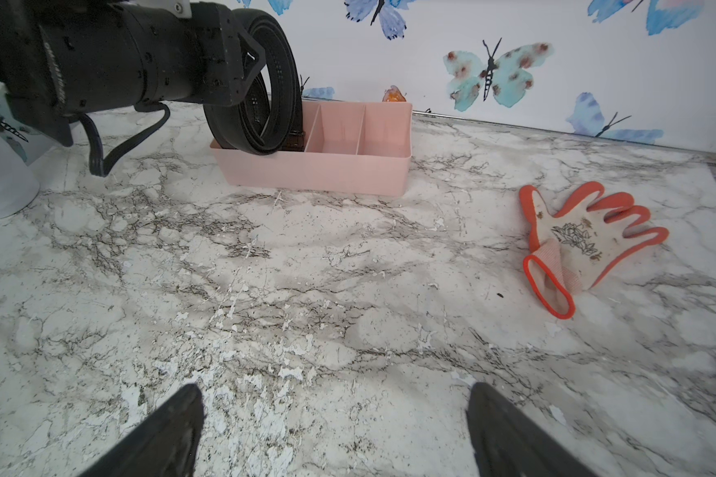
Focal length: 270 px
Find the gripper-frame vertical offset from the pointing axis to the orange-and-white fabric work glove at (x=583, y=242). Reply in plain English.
It's 5.6 centimeters down in the gripper's frame.
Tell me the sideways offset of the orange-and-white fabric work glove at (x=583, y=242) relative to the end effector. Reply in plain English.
Around 30.0 centimeters right.
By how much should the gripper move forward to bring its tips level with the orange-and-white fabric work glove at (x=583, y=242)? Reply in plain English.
The orange-and-white fabric work glove at (x=583, y=242): 23.0 centimeters.
